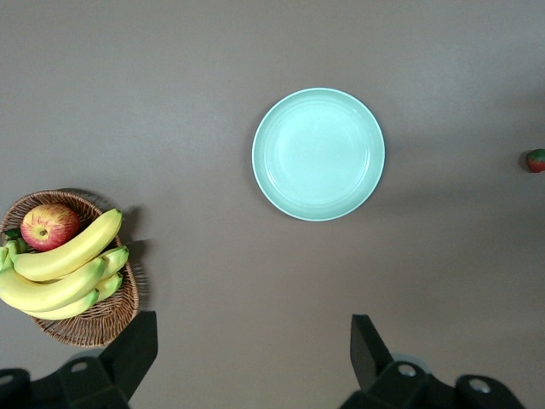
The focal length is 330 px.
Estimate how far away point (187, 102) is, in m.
0.511
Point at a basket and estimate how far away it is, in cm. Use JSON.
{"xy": [93, 320], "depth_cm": 58.4}
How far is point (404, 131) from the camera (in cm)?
50.9
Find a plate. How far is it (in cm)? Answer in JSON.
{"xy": [318, 153], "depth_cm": 51.3}
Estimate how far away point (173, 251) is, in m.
0.564
